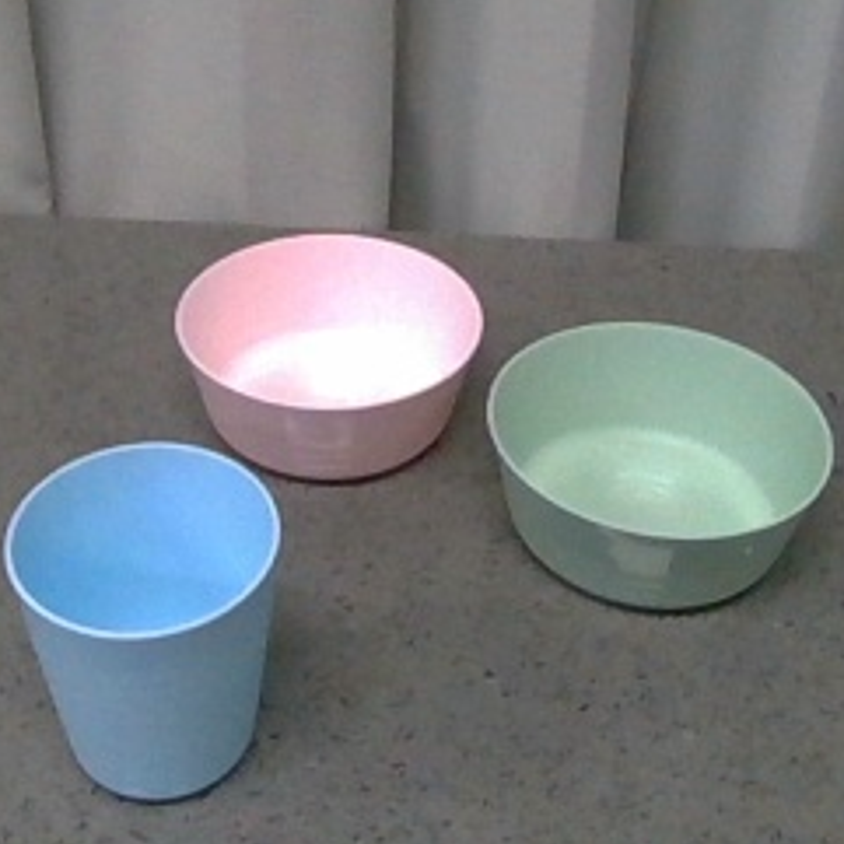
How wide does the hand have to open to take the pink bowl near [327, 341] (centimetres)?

Around 11.5cm, I'd say.

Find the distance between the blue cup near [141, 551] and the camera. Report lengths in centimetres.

The depth is 44.1cm.

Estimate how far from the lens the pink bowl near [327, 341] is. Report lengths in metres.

The pink bowl near [327, 341] sits about 0.610m away.

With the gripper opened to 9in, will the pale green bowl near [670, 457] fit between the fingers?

Yep.

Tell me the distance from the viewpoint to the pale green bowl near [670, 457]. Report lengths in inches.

I'd estimate 21.3in.

